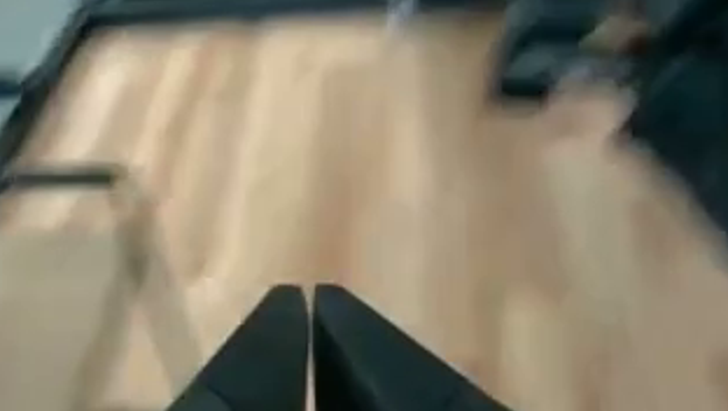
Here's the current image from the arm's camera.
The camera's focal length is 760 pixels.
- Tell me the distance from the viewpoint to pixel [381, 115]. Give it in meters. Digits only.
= 0.596
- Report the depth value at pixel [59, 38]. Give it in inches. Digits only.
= 27.2
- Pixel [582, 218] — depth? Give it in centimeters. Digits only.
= 50.4
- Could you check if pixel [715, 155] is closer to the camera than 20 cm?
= no
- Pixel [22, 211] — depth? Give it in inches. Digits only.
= 20.9
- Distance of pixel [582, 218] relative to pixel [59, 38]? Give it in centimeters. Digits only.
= 49.6
